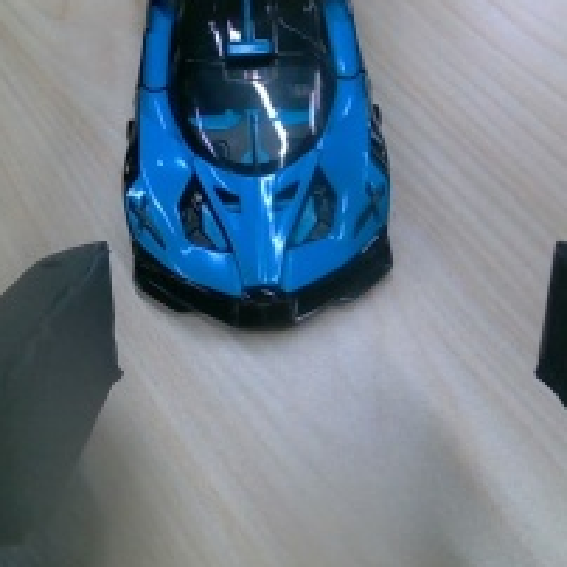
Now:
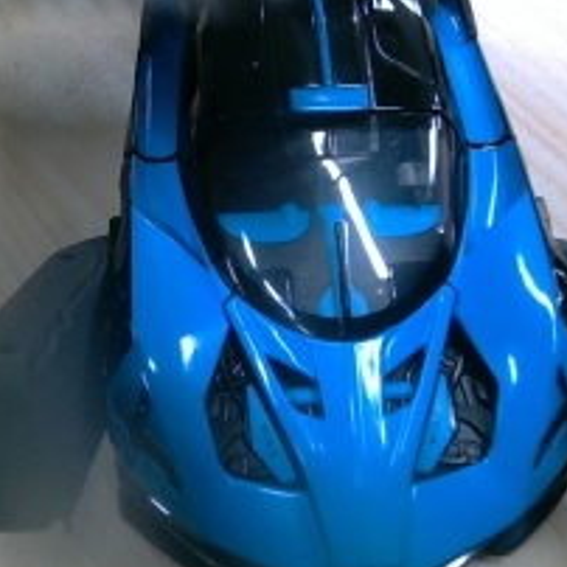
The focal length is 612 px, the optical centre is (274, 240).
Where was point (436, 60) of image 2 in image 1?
[319, 28]
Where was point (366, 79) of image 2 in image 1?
[272, 37]
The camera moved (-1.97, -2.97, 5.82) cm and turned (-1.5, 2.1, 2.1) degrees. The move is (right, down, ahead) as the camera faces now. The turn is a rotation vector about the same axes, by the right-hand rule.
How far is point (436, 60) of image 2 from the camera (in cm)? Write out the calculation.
In image 1: (319, 28)
Lens distortion: small
Corrected for the turn = (319, 28) rotated by (1.5, -2.1, -2.1) degrees = (289, 9)
Shift in x = 289 - 436 = -147 px
Pixels from centre = 289 - 274 = 15 px
Depth = (focal length * move right - pixels from centre * move ahead) / shift = (612 * (-1.97) - 15 * 5.82) / (-147) = (-1205.64 - 87.3) / (-147) = -1292.94 / (-147) = 8.8 cm
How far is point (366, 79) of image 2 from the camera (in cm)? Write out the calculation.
In image 1: (272, 37)
Lens distortion: small
Corrected for the turn = (272, 37) rotated by (1.5, -2.1, -2.1) degrees = (242, 19)
Shift in x = 242 - 366 = -124 px
Pixels from centre = 242 - 274 = -32 px
Depth = (focal length * move right - pixels from centre * move ahead) / shift = (612 * (-1.97) - (-32) * 5.82) / (-124) = (-1205.64 - (-186.24)) / (-124) = -1019.4 / (-124) = 8.2 cm
